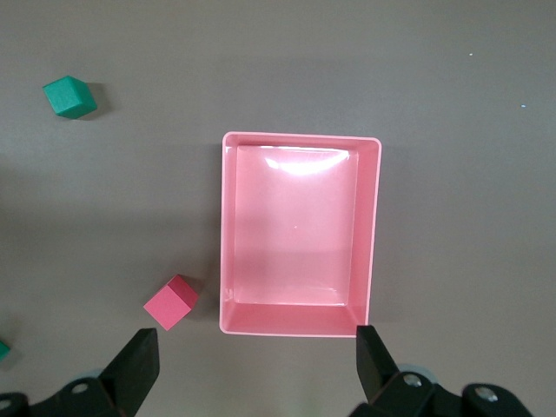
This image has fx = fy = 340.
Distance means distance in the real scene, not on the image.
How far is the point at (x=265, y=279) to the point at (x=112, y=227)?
Approx. 300 millimetres
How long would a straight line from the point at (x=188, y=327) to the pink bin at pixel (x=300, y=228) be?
Approx. 290 millimetres
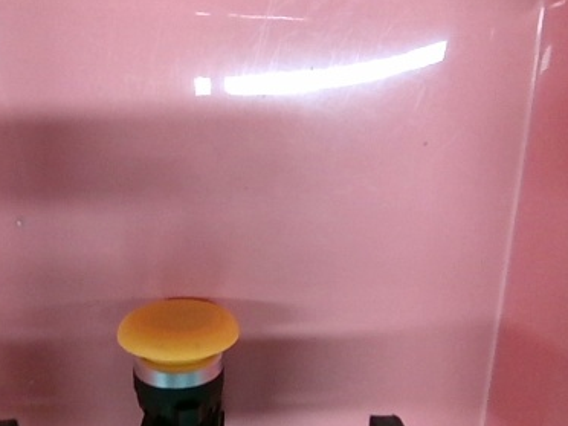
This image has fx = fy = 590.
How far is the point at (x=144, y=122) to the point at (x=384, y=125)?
Approx. 82 millimetres
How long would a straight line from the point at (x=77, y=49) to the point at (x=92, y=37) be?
Approx. 7 millimetres
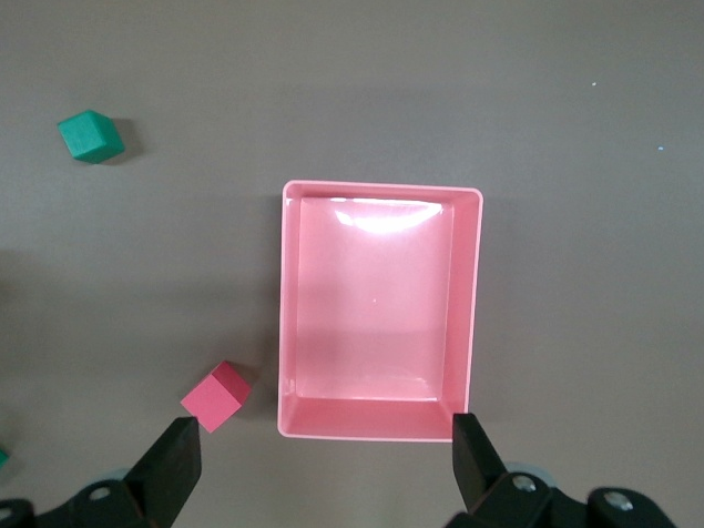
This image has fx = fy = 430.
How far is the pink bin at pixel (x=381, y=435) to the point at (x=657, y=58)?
Approx. 640 millimetres
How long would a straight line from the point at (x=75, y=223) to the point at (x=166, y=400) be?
Approx. 290 millimetres
